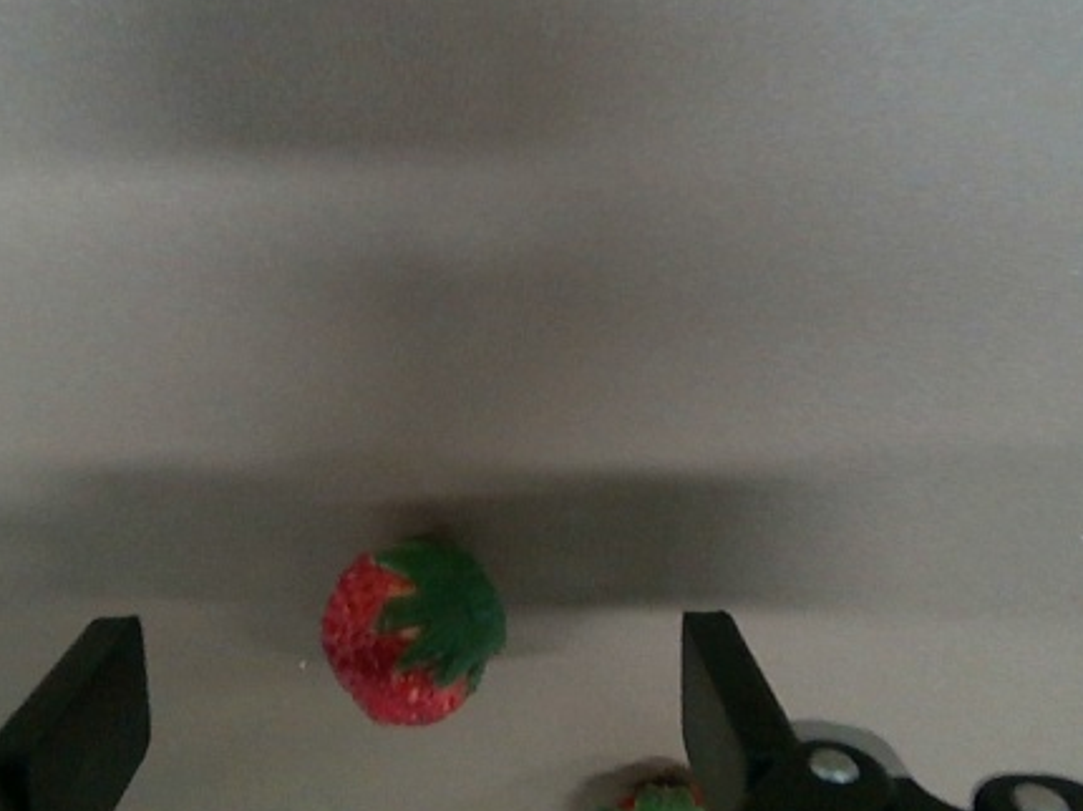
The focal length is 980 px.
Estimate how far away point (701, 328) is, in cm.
16.4
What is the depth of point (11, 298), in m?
0.176
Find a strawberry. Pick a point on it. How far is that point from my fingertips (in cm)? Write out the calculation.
Where the fingertips would meet: at (415, 640), depth ≈ 16.4 cm
Strawberry: at (414, 623), depth ≈ 17.0 cm
Forward = object depth − fingertip depth = 17.0 − 16.4 = 0.6 cm
Right of the fingertips ≈ -0.1 cm
Down from the fingertips ≈ -0.1 cm
Straight-line distance = √(forward² + right² + down²) = √(0.6² + (-0.1)² + (-0.1)²) = 0.6 cm
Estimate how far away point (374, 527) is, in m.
0.185
